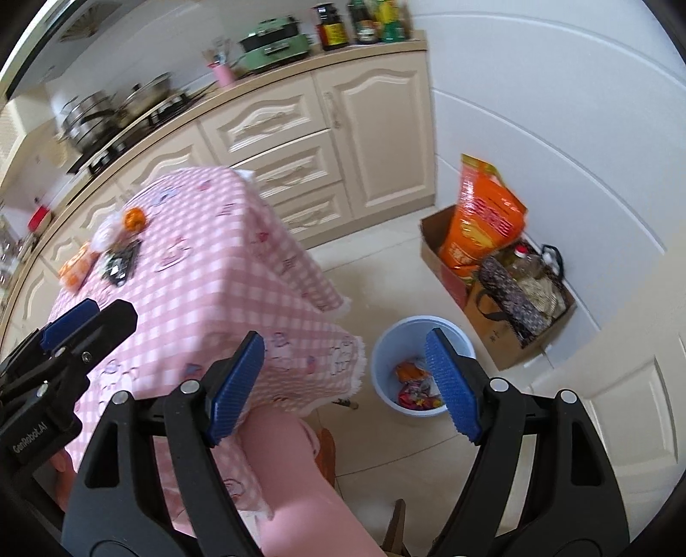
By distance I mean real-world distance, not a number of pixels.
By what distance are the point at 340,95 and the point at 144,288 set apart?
81.6 cm

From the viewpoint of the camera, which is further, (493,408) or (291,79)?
(291,79)

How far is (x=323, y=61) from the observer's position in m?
0.66

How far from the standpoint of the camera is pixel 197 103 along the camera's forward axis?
71.5 cm

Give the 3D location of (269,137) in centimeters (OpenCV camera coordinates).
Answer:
(-25.4, -42.8, 80.2)

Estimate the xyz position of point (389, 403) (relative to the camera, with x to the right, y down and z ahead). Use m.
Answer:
(0.097, 0.302, 0.510)

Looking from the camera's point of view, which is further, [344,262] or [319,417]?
[344,262]

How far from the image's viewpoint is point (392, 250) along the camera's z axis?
112.9cm

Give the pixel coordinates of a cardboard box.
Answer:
[432,244]

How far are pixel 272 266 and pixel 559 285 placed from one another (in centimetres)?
71.4

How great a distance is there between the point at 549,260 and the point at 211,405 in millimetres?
750

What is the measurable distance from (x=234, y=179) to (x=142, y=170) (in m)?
0.72

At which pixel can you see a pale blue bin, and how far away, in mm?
[386,356], 669 mm

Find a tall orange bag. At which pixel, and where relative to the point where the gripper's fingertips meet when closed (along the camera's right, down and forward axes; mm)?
[485,219], offset (434, -176, 605)

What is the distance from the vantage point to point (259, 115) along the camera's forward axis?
735 millimetres

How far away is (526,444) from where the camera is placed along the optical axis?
525mm

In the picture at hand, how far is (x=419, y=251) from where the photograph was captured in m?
1.09

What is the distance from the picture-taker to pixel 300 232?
1.14m

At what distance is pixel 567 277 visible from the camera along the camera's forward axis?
51.7cm

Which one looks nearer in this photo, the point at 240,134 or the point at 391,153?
the point at 240,134
